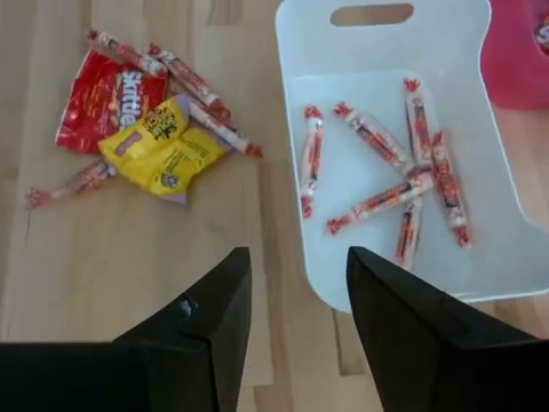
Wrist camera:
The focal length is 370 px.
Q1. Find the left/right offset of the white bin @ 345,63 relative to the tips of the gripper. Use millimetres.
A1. Best guess: 46 millimetres to the right.

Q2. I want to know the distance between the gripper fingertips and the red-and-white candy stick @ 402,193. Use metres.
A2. The fingertips are 0.169 metres from the red-and-white candy stick @ 402,193.

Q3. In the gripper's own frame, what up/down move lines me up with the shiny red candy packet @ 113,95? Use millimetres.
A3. The gripper's vertical error to the shiny red candy packet @ 113,95, expressed in its own frame, is 33 millimetres up.

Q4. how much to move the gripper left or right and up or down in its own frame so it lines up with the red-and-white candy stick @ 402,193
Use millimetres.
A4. To line the gripper up with the red-and-white candy stick @ 402,193 in its own frame, it should move 78 millimetres to the right and 28 millimetres down.

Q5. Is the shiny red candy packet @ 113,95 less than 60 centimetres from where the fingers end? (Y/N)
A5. Y

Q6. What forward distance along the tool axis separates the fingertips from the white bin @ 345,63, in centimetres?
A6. 21.7 centimetres from the fingertips.

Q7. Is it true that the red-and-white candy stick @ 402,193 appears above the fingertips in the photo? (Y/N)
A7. Y.

